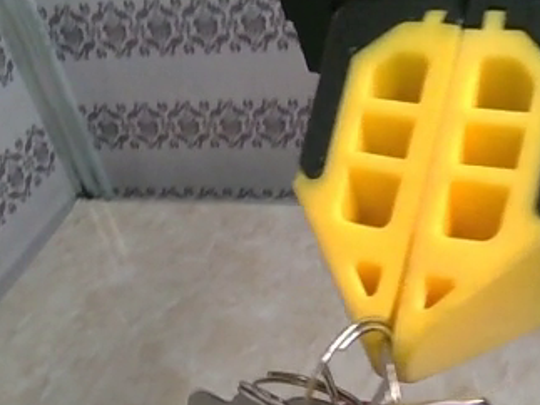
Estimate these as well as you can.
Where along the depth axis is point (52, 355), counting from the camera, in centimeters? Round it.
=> About 69 cm
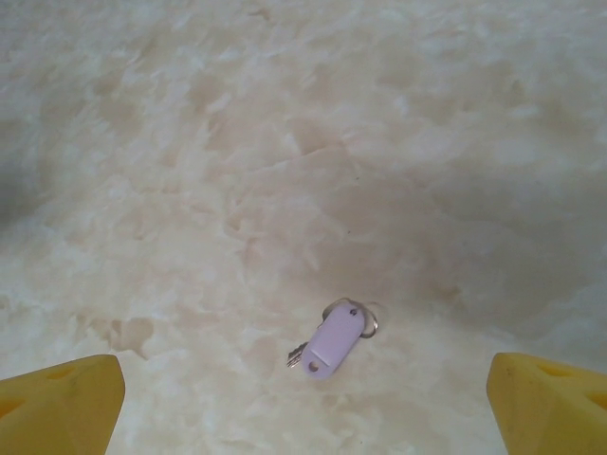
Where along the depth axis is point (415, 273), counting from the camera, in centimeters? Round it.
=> About 22 cm
